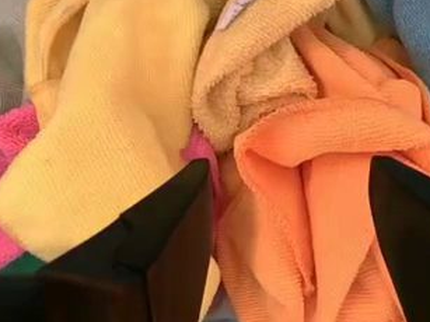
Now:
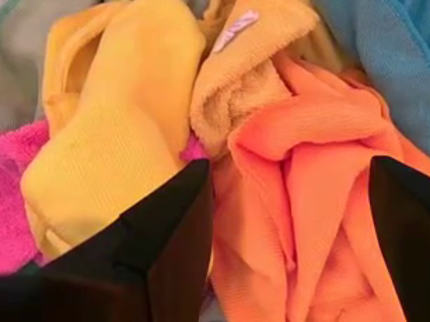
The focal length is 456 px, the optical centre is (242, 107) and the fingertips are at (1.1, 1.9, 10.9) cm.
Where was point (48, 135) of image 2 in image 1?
[36, 122]
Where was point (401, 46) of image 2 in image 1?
out of view
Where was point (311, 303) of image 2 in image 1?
out of view
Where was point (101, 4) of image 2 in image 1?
out of view
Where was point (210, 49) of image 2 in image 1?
[214, 25]
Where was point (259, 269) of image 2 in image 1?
[273, 289]
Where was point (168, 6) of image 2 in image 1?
out of view
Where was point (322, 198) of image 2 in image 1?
[347, 217]
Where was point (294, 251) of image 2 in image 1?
[313, 273]
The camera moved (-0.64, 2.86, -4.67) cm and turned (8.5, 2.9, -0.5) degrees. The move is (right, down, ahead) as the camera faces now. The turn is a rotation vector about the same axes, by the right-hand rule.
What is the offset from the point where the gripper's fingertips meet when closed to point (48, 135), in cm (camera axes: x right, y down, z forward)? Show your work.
Match in image 1: (36, 122)
Lens distortion: small
Corrected for the turn = (36, 122) rotated by (-8.5, -2.9, 0.5) degrees = (3, 190)
Parallax in y = 190 − 135 = 55 px
Pixels from centre = 190 − 107 = 83 px
Depth = (focal length × move down − pixels from centre × move ahead) ÷ parallax = (456 × 2.86 − 83 × (-4.67)) ÷ 55 = (1304.16 − (-387.61)) ÷ 55 = 1691.77 ÷ 55 = 30.8 cm
Right of the camera = (x − centre x) × depth ÷ focal length = (48 − 242) × 30.8 ÷ 456 = -13.1 cm
Down from the camera = (y − centre y) × depth ÷ focal length = (135 − 107) × 30.8 ÷ 456 = 1.9 cm
Offset = (right, down, depth) − fingertips = (-13.1, 1.9, 30.8) − (1.1, 1.9, 10.9) = (-14.2, 0.0, 19.9) cm
Between the fingers? no
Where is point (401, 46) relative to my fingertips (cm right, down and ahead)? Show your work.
Match in image 1: out of view, so can't triangulate
Depth by eye ≈ 28.7 cm
Right of the camera = (x − centre x) × depth ÷ focal length = (401 − 242) × 28.7 ÷ 456 = 10.0 cm
Down from the camera = (y − centre y) × depth ÷ focal length = (46 − 107) × 28.7 ÷ 456 = -3.8 cm
Offset = (right, down, depth) − fingertips = (10.0, -3.8, 28.7) − (1.1, 1.9, 10.9) = (8.9, -5.7, 17.8) cm
Between the fingers? no
